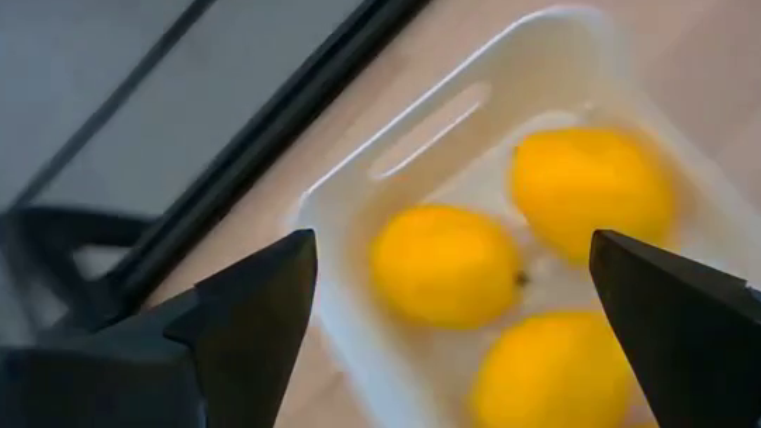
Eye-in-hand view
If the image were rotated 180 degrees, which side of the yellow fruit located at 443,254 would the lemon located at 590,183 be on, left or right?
left
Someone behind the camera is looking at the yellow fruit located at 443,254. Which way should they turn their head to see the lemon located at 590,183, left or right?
right
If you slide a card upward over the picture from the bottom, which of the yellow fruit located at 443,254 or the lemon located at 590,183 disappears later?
the lemon
